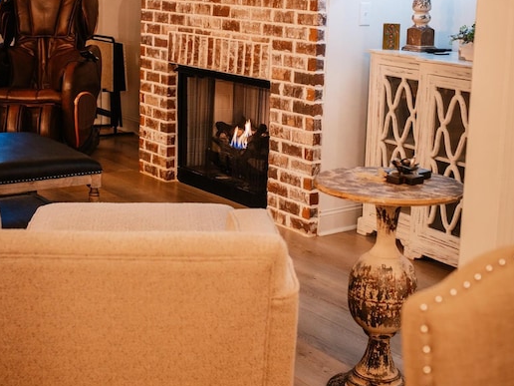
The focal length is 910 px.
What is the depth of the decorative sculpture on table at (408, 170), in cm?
296.7
